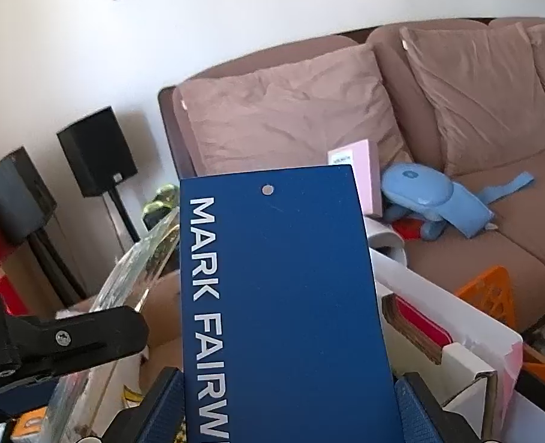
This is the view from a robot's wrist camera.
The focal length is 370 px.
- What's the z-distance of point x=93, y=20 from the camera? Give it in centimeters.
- It's about 98.1 centimeters away.
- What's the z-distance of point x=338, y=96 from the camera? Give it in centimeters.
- It's about 92.0 centimeters away.
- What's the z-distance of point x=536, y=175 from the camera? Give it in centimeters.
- It's about 82.7 centimeters away.
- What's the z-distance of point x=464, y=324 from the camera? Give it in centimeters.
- It's about 16.2 centimeters away.
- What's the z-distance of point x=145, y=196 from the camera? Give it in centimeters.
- It's about 117.1 centimeters away.
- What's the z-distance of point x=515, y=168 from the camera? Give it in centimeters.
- It's about 91.5 centimeters away.
